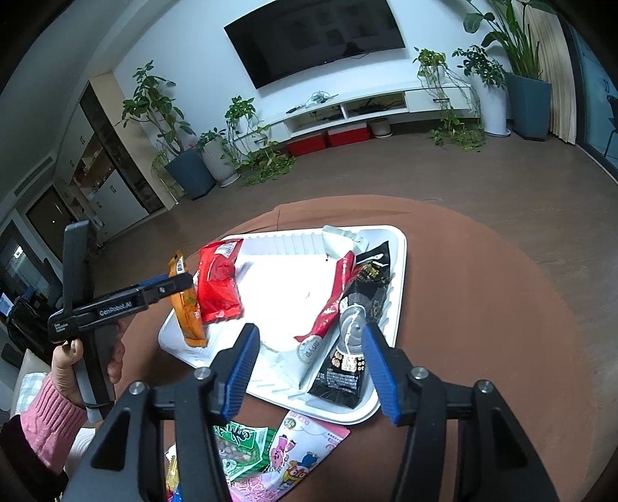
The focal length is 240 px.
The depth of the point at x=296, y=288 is 29.2 cm.
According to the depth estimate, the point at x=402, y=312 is 20.6 cm from the camera.
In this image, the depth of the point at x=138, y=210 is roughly 249.4 cm.
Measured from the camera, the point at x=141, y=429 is 4.4 cm away.
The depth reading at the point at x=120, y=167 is 200.3 cm.
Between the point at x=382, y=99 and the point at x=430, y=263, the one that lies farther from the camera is the point at x=382, y=99.
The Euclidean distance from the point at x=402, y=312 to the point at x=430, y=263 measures 6.6 cm.
